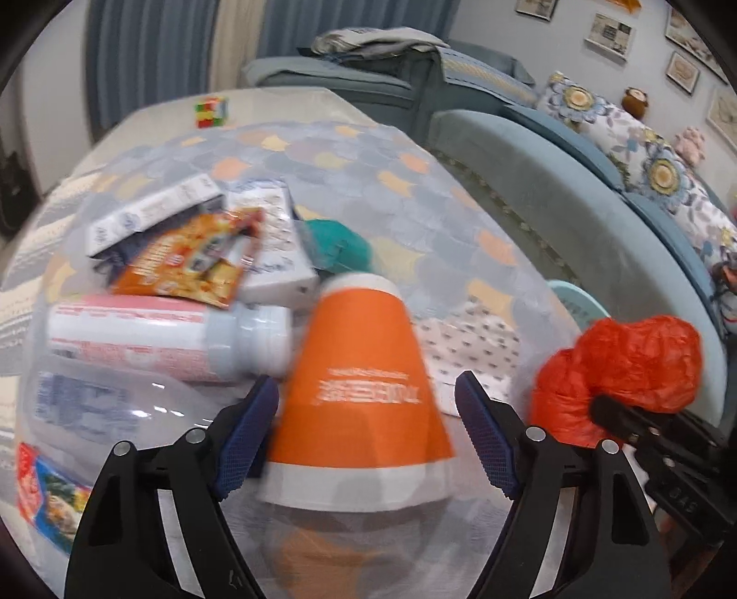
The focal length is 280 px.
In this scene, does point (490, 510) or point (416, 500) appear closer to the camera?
point (416, 500)

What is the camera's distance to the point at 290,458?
0.294 ft

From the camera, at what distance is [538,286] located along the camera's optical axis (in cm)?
26.8

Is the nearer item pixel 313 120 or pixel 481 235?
pixel 481 235

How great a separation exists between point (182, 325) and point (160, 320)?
0.01m

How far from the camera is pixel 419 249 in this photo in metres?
0.26

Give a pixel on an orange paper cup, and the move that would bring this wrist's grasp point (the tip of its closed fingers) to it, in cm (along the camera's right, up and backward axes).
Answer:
(364, 396), offset (-0.1, 0.0, 2.7)

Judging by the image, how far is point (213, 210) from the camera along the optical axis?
202 millimetres

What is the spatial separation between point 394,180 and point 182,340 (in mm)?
313

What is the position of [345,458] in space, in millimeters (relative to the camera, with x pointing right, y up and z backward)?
(-8, -53, -87)

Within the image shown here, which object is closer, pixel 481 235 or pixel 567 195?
pixel 481 235

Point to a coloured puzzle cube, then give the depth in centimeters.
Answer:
[211,112], 39.0 centimeters

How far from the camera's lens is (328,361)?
0.384 ft

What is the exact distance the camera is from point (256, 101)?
0.56 m

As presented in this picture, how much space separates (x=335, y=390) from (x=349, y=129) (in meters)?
0.49

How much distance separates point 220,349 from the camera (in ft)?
0.40

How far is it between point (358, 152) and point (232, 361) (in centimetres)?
36.1

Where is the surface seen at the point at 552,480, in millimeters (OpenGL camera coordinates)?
(46, -44, -50)

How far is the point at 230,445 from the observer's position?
0.221 feet
